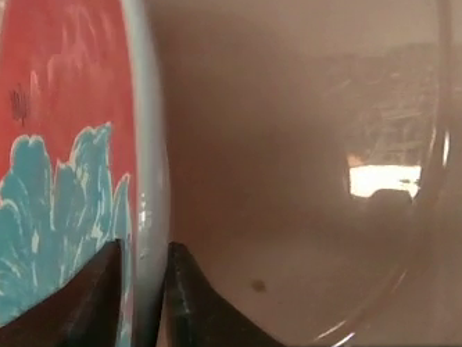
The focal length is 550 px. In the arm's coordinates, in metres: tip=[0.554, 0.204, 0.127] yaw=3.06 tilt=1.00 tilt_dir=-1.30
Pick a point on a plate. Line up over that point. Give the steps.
Plate: pixel (68, 104)
Spot straight below the gripper: (259, 239)
Error right in the picture ≈ -0.055 m
Error up in the picture ≈ 0.053 m
Picture right, in the arm's axes = (cos(yaw), sin(yaw)) = (cos(3.06), sin(3.06)) = (-0.997, 0.082)
Picture up, in the arm's axes = (-sin(yaw), cos(yaw)) = (-0.082, -0.997)
Move = error right × picture right + error up × picture up = -0.055 × (-0.997, 0.082) + 0.053 × (-0.082, -0.997) = (0.050, -0.057) m
Goal = tip + move = (0.554, 0.204) + (0.050, -0.057) = (0.604, 0.147) m
Length of the move = √(0.050² + (-0.057)²) = 0.076 m
Lined up to begin with (within 0.02 m)? 0.076 ≥ 0.02, so no
